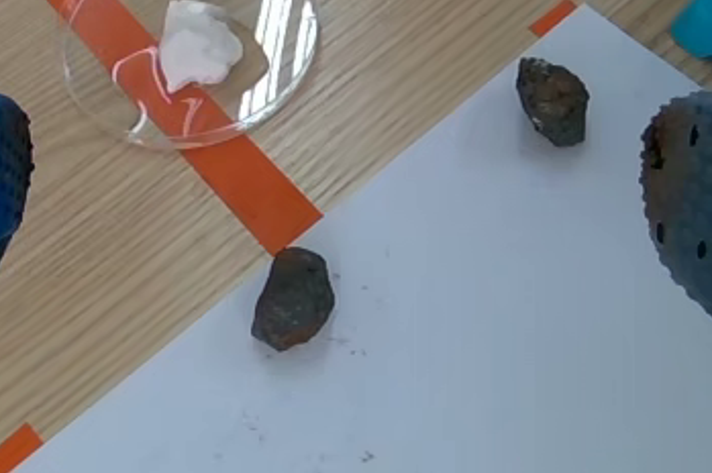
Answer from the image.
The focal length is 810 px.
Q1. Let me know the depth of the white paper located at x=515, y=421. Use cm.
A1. approx. 20.8 cm

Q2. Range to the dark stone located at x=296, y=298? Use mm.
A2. approx. 210 mm

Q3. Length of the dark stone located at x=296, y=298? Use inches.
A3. approx. 1.1 in

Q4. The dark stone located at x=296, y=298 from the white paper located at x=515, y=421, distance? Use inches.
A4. approx. 2.6 in

